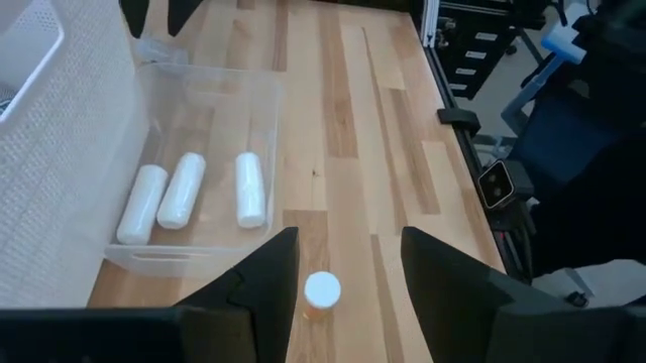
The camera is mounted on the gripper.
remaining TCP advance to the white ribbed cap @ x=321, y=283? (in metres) 0.110 m
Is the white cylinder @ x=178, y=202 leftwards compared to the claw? yes
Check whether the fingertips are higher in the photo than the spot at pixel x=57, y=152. no
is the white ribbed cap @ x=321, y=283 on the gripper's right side no
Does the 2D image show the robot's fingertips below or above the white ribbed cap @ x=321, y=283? above
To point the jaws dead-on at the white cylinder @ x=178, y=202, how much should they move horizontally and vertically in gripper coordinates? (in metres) 0.147 m left; 0.063 m down
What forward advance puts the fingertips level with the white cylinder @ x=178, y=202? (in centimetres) 18.1 cm
